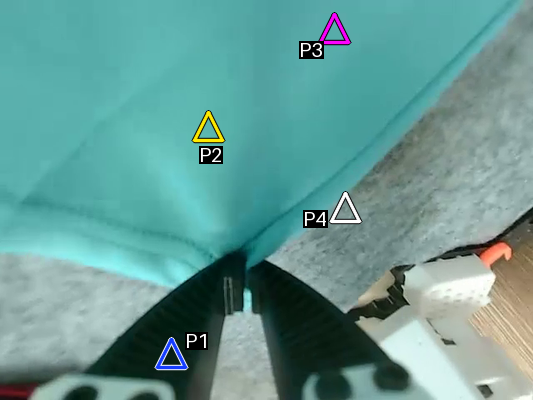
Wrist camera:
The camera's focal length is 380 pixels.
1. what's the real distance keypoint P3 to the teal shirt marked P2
Best guess: 40 millimeters.
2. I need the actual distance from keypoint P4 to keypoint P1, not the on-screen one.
They're about 87 millimeters apart.
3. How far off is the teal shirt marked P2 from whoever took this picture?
96 millimeters.
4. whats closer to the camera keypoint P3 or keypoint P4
Keypoint P3, I think.
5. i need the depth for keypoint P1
86 millimeters, roughly.
